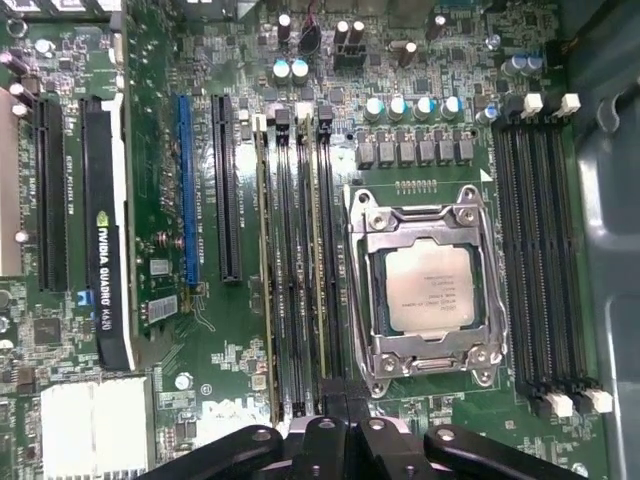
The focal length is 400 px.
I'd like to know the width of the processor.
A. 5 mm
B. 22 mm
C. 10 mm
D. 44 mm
D
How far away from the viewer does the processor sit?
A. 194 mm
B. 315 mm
A
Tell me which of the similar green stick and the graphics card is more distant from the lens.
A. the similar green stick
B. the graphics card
A
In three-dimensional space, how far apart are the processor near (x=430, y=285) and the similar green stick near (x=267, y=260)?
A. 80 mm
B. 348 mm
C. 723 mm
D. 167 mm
A
